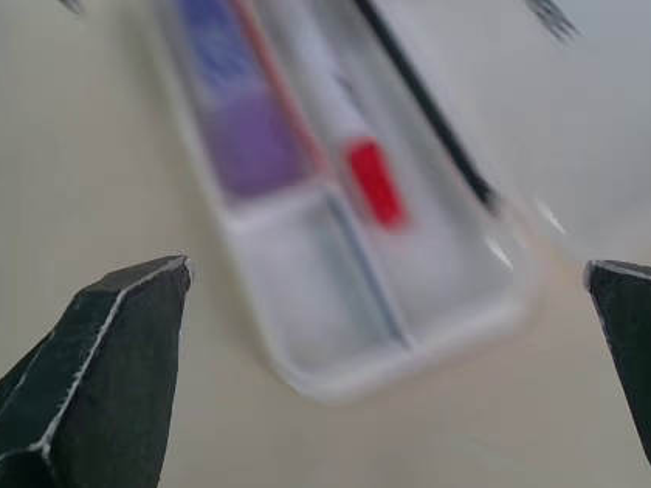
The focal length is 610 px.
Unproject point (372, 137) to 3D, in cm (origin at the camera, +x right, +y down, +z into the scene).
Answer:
(1.7, -3.8, 21.3)

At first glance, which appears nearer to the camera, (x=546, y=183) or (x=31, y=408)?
(x=31, y=408)

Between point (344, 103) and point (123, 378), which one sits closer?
point (123, 378)

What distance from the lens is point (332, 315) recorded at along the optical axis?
19.5cm

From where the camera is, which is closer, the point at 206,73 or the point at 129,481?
the point at 129,481

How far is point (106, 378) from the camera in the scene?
68 millimetres

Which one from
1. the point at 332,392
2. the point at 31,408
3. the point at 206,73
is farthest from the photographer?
the point at 206,73

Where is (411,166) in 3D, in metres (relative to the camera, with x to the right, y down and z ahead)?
(0.031, -0.028, 0.216)

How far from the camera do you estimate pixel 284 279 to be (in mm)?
201

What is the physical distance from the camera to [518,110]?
0.649 ft

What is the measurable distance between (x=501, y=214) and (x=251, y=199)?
0.274ft

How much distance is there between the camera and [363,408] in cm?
18.4

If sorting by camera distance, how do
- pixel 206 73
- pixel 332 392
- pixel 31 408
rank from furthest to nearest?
pixel 206 73
pixel 332 392
pixel 31 408

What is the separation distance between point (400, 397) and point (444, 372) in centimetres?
1.5

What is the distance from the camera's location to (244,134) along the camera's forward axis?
210 mm

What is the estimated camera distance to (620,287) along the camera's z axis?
3.52 inches

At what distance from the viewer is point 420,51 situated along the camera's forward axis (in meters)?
0.224

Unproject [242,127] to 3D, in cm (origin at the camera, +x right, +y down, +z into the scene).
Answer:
(-2.8, -4.0, 21.1)

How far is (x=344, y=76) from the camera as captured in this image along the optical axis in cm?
22.8

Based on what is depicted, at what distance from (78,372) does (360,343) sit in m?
0.133

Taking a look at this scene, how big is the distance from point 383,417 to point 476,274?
0.055m

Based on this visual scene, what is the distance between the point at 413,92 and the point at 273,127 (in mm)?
55
